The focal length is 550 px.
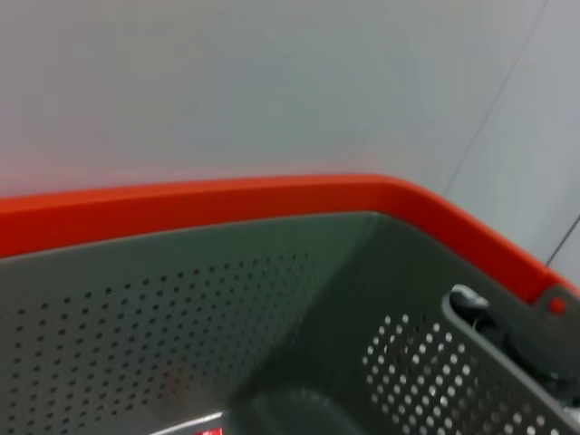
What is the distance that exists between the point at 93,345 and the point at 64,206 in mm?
91

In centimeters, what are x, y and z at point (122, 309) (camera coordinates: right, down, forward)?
(-8.2, 4.5, 28.3)

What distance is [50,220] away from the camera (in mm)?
229

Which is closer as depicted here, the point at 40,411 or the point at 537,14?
the point at 40,411

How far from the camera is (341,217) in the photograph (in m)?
0.352

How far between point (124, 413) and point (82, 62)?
22.2cm

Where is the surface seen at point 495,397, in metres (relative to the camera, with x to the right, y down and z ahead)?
(0.132, 0.111, 0.349)

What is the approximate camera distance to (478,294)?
34.5cm

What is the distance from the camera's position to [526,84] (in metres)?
0.423

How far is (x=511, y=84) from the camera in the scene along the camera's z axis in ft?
1.342

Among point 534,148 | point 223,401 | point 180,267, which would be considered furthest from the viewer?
point 534,148

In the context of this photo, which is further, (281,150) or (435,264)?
(435,264)

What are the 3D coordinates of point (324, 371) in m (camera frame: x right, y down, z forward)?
(0.031, 0.116, 0.426)

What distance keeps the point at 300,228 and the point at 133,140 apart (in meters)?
0.127

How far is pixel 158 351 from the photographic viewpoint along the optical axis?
0.322 meters

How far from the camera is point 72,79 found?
20.7cm

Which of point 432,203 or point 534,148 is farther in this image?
point 534,148

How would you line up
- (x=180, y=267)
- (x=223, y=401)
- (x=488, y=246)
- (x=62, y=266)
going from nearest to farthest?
(x=62, y=266), (x=180, y=267), (x=488, y=246), (x=223, y=401)

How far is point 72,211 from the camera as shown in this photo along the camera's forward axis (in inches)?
9.17

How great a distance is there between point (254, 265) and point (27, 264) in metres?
0.131

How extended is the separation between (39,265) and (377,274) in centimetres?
22.4

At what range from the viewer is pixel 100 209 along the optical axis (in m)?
0.241
